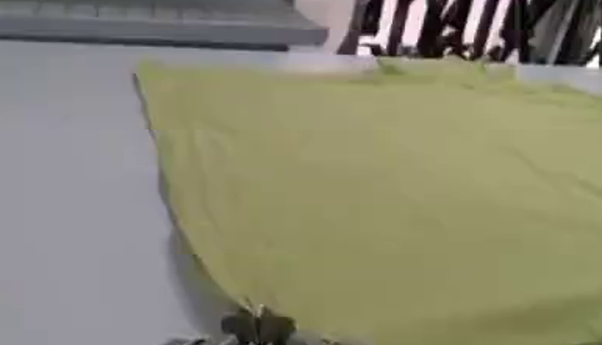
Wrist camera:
how about the spot at pixel (247,228), is it farther than 0.23m from the camera
yes
is the camera less than 2m away from the spot at pixel (17,11)
yes
Depth reading at the spot at pixel (22,202), in m? Leave out the unit.
0.274
Less than 0.2m from the camera: is that where the spot at pixel (154,275) is?
no
Give an estimate of the distance between the spot at pixel (22,202) and the spot at pixel (154,275). Report lengths in m. Leave out the unit.
0.100
Determine whether the spot at pixel (426,128) or the spot at pixel (560,342) is closer to the camera.
spot at pixel (560,342)
How far is the spot at pixel (413,261) from where the picture was taken, in m? Leave out the unit.
0.285
